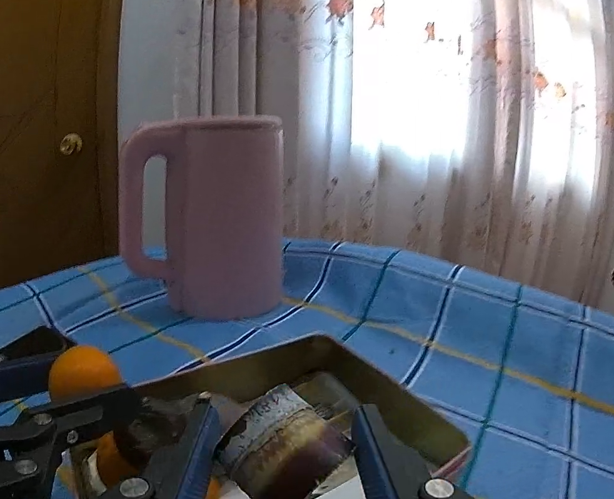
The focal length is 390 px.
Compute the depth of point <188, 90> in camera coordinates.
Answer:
85.8 cm.
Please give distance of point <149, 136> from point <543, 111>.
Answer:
167.2 cm.
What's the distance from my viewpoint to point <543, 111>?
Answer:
139.0 cm.
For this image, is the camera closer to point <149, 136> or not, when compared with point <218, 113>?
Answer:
Yes.
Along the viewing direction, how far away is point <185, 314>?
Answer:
40.5 cm.
